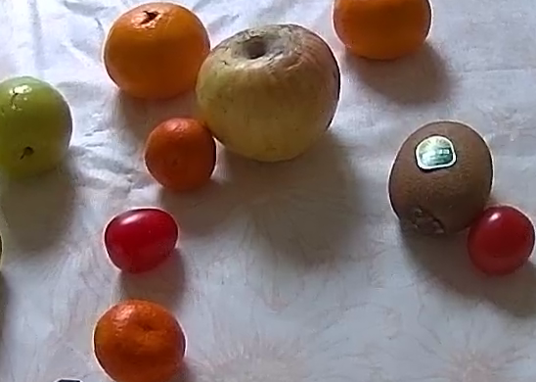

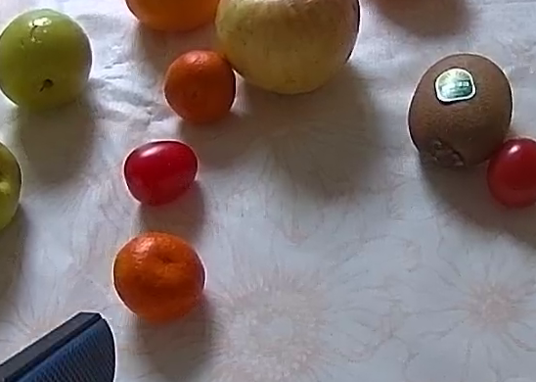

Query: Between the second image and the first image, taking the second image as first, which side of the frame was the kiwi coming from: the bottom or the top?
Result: the top
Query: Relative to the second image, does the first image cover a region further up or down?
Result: up
